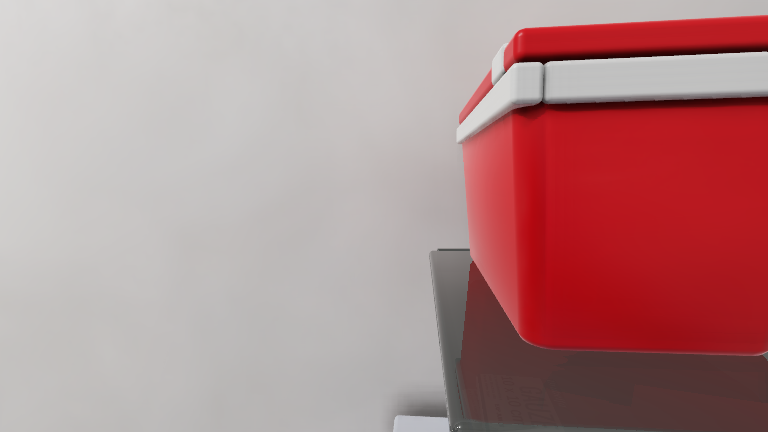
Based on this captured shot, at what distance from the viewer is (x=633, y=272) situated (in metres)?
0.18

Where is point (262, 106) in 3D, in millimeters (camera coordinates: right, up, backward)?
(-166, 150, -492)

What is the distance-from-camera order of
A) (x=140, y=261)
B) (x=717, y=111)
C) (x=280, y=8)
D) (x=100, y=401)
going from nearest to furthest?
(x=717, y=111) < (x=280, y=8) < (x=140, y=261) < (x=100, y=401)

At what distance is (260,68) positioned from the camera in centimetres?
48.6

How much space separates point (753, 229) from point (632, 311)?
6.6cm

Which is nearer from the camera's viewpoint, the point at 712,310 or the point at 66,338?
the point at 712,310

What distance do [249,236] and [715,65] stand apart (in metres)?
0.50

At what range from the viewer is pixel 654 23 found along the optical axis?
0.16m

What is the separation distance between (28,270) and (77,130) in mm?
237

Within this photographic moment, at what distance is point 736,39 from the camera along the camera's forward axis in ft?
0.52

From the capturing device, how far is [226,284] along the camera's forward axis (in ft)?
1.73

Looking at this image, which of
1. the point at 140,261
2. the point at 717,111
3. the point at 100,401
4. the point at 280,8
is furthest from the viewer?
the point at 100,401

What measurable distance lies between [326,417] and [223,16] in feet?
1.92

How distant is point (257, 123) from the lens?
1.625 feet

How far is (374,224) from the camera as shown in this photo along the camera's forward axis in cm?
49.6

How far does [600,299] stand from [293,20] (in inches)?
18.74

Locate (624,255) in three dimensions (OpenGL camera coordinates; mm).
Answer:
(121, -20, -181)

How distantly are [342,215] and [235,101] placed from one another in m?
0.21

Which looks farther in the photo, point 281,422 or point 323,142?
point 281,422

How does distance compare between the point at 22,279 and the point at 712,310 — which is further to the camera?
the point at 22,279

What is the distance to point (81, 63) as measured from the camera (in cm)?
50.9

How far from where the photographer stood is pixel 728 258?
176 millimetres

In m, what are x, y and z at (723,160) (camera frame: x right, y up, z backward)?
(0.158, 0.026, -0.168)
